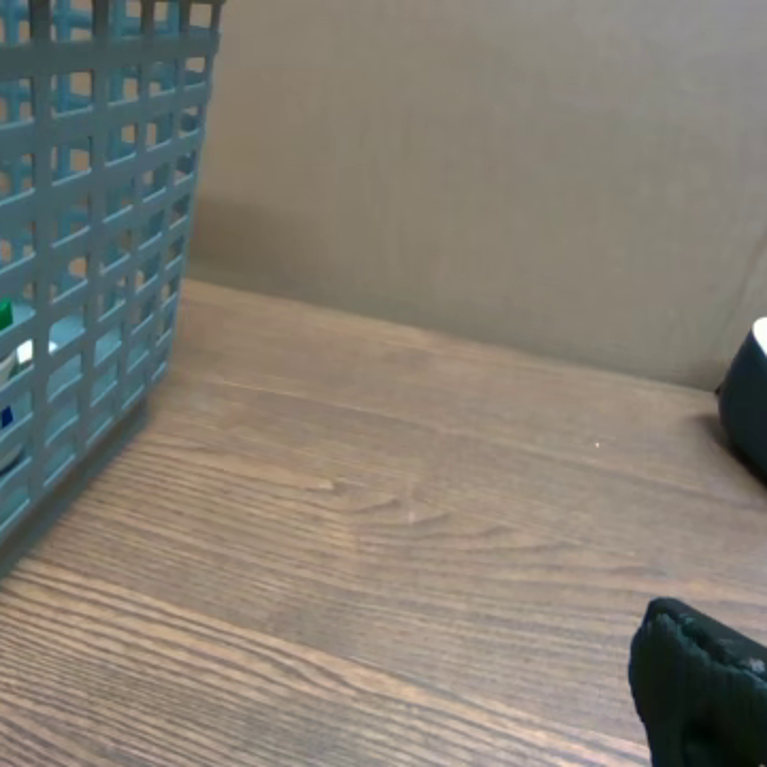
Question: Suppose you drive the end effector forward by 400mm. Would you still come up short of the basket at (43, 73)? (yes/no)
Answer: no

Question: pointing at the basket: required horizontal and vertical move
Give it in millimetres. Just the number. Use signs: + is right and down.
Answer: [-77, -65]

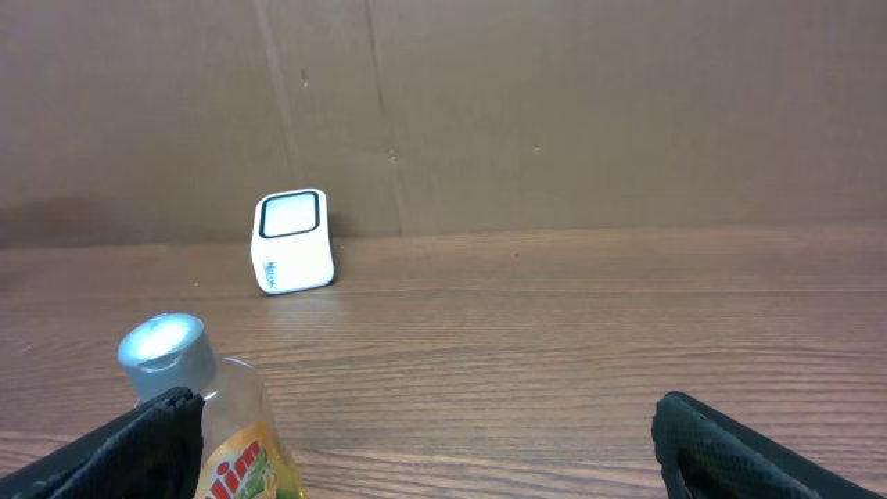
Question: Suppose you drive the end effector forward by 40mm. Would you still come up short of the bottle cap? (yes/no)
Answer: yes

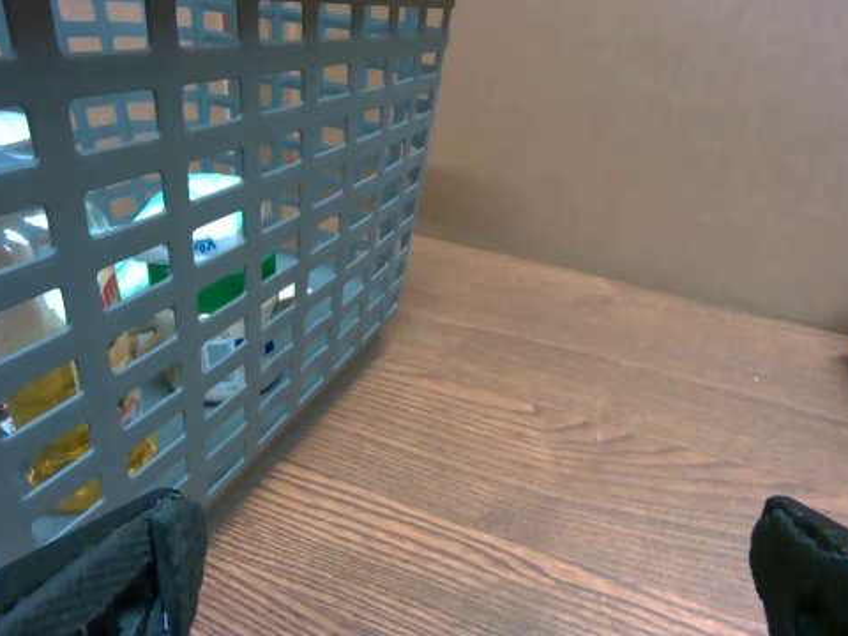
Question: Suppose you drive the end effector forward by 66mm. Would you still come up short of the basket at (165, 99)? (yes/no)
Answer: yes

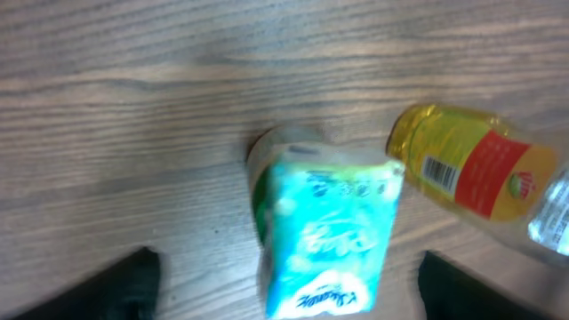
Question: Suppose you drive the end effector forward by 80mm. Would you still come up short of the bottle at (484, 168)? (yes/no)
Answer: no

